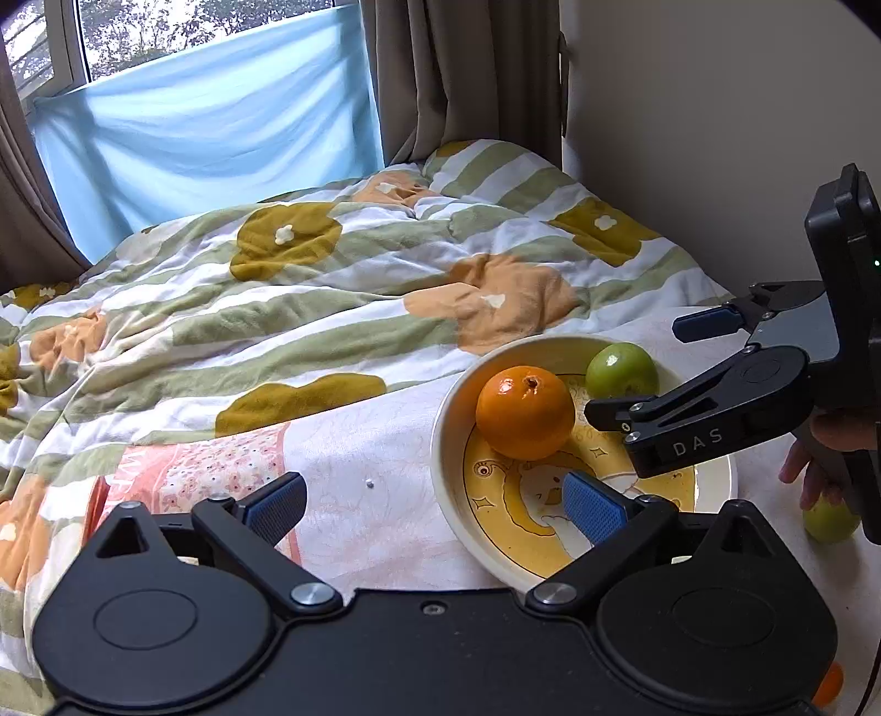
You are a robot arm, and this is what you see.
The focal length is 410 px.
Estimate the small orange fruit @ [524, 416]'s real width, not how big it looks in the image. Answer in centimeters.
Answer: Approx. 6.1 centimeters.
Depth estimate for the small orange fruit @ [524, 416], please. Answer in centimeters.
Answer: Approx. 23.2 centimeters.
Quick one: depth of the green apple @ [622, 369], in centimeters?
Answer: Approx. 24.9 centimeters.
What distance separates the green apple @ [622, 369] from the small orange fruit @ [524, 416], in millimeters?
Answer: Approx. 78 millimeters.
